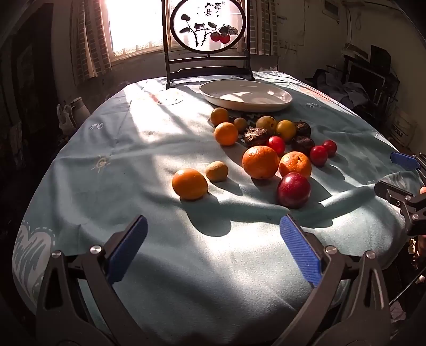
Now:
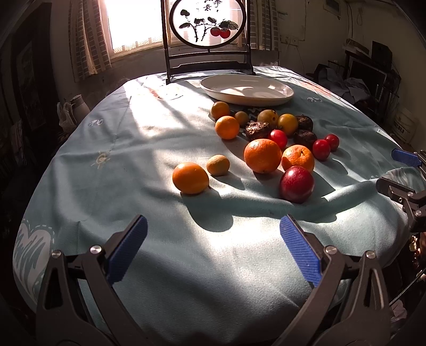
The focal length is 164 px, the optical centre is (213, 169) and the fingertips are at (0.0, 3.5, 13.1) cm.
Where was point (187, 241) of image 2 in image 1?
[185, 245]
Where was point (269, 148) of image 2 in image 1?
[266, 155]
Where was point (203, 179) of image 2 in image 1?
[202, 185]
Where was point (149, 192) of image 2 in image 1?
[149, 197]
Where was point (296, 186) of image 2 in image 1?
[293, 192]
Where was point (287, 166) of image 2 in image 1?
[284, 172]
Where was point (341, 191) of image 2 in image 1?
[338, 196]
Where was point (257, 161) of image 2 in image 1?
[255, 167]
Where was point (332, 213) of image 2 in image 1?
[329, 218]
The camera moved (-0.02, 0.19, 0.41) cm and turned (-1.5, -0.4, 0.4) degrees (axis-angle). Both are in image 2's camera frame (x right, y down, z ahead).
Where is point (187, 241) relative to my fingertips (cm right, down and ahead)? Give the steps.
In image 1: (185, 245)
Lens distortion: small
Without the rotation = (185, 245) rotated by (1.5, 0.4, -0.4) degrees = (187, 240)
Parallax in y = 240 − 241 = -1 px, too small to triangulate
Depth by eye ≈ 13.7 cm
Right of the camera ≈ -2.3 cm
Down from the camera ≈ 6.5 cm
Offset = (right, down, depth) − fingertips = (-2.3, 6.5, 13.7) − (0.0, 3.5, 13.1) = (-2.3, 3.0, 0.6) cm
Between the fingers? no
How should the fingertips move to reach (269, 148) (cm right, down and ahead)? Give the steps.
In image 1: (266, 155)
Lens distortion: small
Without the rotation = (266, 155) rotated by (1.5, 0.4, -0.4) degrees = (267, 150)
Parallax in x = 267 − 269 = -2 px, too small to triangulate
Depth by eye ≈ 17.5 cm
Right of the camera ≈ 6.3 cm
Down from the camera ≈ -2.3 cm
Offset = (right, down, depth) − fingertips = (6.3, -2.3, 17.5) − (0.0, 3.5, 13.1) = (6.3, -5.8, 4.4) cm
Between the fingers? no
